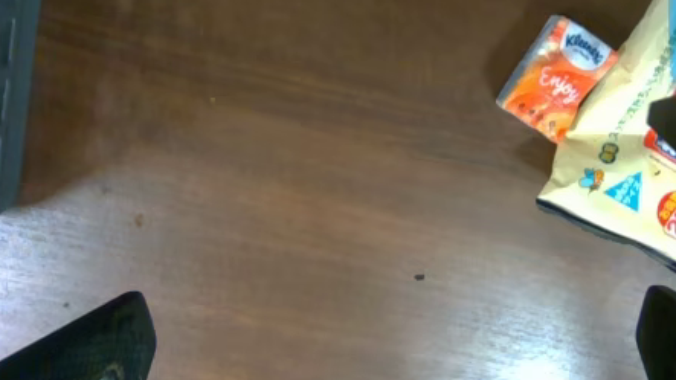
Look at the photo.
- the packet located at x=569, y=58 lateral offset from jaws: 115 millimetres right
- TCP to the packet located at x=569, y=58 along tool axis: 257 millimetres
